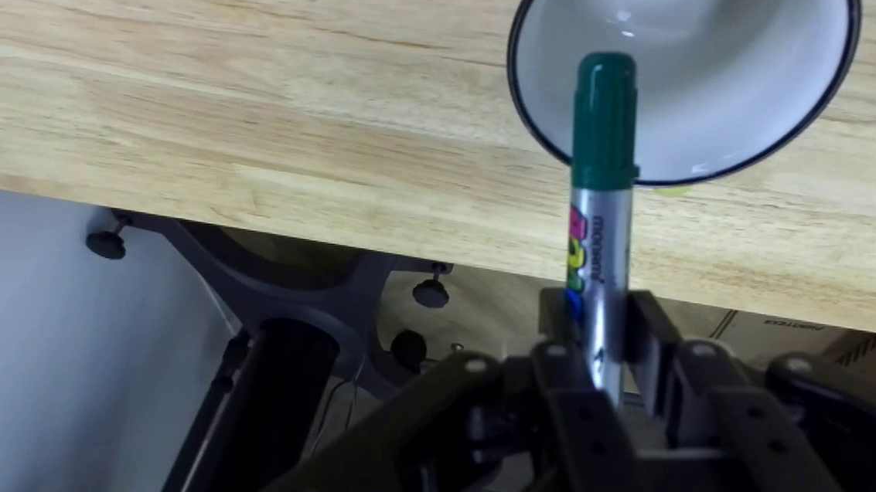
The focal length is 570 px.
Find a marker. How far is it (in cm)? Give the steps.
Pixel: (603, 167)
Edges: (569, 227), (629, 230)
Span in pixels = sqrt((629 - 569)**2 + (230 - 227)**2) = 60 px
Real span ~ 1.7 cm
Depth = focal length * real span / span in pixels = 570 * 1.7 / 60 = 16.1 cm
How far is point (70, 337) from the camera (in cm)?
130.0
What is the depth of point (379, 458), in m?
0.092
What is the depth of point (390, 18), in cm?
26.0
